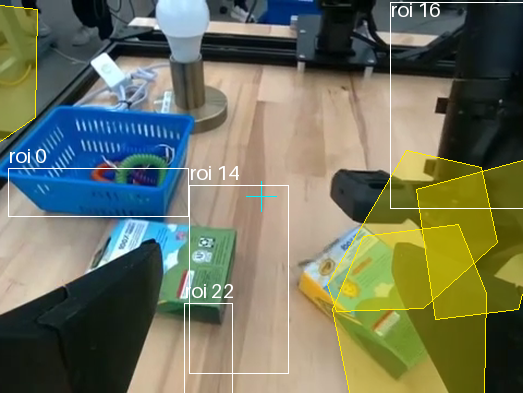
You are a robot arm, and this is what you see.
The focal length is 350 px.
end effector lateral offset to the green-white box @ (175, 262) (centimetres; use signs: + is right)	-7
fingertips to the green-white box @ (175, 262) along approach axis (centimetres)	14
